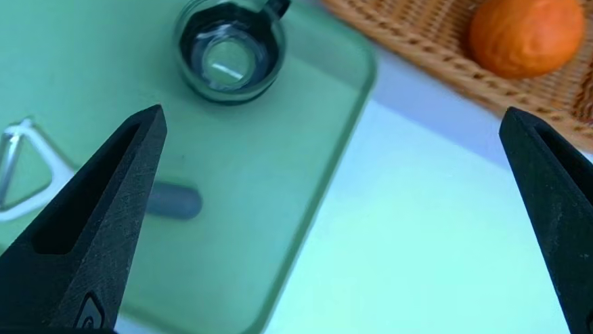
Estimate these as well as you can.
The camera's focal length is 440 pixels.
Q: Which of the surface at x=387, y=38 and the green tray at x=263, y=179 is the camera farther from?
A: the green tray at x=263, y=179
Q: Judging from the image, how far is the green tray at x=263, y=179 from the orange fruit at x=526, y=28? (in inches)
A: approximately 9 inches
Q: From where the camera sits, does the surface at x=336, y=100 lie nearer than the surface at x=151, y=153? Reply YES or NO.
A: NO
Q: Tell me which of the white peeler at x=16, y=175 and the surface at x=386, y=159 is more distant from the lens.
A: the surface at x=386, y=159
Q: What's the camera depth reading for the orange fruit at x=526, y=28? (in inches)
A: approximately 12 inches
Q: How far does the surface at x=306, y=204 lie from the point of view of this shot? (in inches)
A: approximately 13 inches
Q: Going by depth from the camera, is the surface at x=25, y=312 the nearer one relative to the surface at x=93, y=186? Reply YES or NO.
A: YES
